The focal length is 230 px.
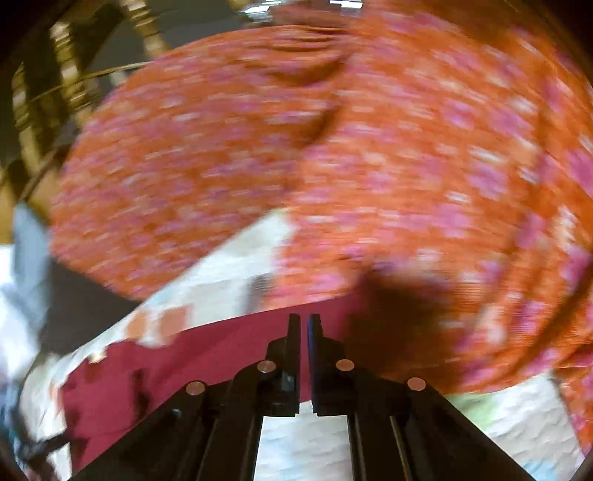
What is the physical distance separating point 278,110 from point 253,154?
0.086 metres

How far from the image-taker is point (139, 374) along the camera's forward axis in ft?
0.829

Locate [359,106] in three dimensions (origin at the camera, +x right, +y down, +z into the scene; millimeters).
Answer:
(85, -217, 254)

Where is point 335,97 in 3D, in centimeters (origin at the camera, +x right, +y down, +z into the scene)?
(6.0, -26.1, 28.9)

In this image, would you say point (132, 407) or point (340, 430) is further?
point (132, 407)

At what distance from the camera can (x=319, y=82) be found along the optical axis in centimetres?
28.0

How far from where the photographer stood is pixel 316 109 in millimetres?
301

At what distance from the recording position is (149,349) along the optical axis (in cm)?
28.5

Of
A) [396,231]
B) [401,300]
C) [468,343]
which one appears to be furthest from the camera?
[396,231]

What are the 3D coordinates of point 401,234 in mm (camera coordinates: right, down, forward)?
(109, -29, 222)

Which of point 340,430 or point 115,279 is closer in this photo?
point 340,430

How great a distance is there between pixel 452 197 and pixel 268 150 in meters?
0.291

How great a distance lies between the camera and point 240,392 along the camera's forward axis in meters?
0.066

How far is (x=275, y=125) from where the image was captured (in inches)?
12.39

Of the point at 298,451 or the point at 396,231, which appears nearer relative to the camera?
the point at 298,451

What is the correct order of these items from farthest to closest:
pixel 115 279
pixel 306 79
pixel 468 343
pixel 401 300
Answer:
pixel 115 279 > pixel 306 79 > pixel 401 300 > pixel 468 343

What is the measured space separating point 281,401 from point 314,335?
3.9cm

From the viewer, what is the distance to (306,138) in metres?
0.330

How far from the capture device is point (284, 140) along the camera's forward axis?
1.091ft

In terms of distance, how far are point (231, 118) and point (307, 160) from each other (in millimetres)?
144

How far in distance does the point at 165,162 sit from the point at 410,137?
1.199 feet

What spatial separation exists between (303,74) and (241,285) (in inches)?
13.64

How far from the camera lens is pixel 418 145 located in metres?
0.187
